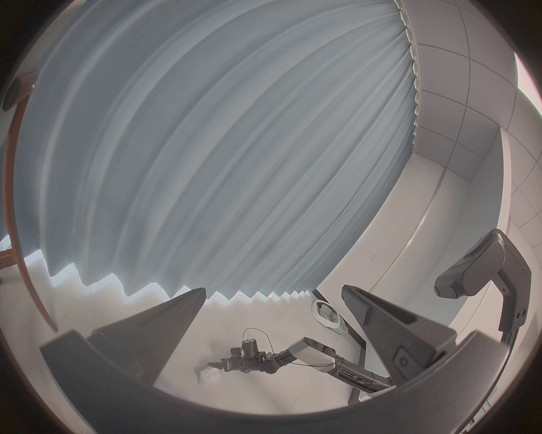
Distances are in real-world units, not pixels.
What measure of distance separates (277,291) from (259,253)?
2.145 feet

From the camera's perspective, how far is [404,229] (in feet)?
4.95

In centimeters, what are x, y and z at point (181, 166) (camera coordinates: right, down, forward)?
(-25.0, -14.3, 35.8)

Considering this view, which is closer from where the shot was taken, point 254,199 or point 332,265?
point 254,199

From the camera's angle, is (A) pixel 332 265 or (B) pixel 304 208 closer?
(B) pixel 304 208

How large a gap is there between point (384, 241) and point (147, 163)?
229.8cm

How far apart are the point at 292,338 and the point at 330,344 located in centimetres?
54.9

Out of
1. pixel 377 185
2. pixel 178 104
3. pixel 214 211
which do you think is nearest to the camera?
pixel 178 104

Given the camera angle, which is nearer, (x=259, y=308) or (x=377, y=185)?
(x=259, y=308)

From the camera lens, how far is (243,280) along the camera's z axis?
83.6 cm

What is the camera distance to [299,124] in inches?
19.15

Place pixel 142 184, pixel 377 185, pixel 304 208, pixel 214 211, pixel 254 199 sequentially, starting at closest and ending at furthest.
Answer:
pixel 142 184 → pixel 214 211 → pixel 254 199 → pixel 304 208 → pixel 377 185

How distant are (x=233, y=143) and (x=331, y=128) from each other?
1.509 feet

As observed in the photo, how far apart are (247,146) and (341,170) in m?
0.57

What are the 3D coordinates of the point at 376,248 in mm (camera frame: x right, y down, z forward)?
(1387, 402, 1661)

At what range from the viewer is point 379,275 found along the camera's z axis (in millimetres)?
1558

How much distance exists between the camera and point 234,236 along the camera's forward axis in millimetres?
662

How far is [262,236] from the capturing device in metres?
0.77

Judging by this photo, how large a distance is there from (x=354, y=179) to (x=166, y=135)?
3.447ft

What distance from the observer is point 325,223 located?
1.00 metres

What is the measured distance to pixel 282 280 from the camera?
3.735ft

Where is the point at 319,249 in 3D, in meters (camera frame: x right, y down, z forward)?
(0.396, 0.259, 1.165)

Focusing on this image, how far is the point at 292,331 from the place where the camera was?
1016mm
